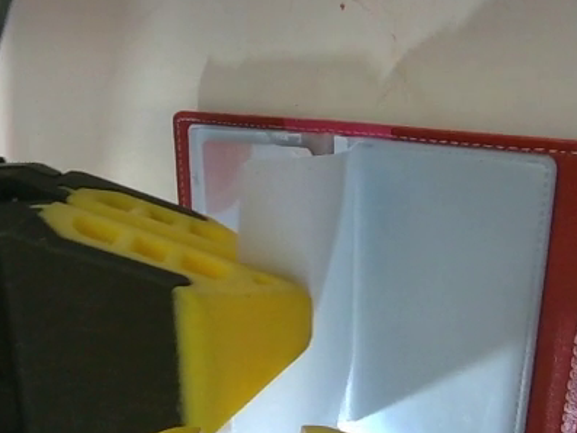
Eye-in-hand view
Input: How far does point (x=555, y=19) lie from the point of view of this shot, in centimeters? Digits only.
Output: 12.7
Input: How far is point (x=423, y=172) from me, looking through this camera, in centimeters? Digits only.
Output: 14.5
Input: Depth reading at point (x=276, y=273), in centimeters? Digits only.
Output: 13.6
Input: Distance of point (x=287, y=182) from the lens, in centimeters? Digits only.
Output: 13.7
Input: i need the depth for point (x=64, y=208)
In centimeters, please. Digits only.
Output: 12.2
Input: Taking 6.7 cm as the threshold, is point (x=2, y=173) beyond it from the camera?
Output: Yes.
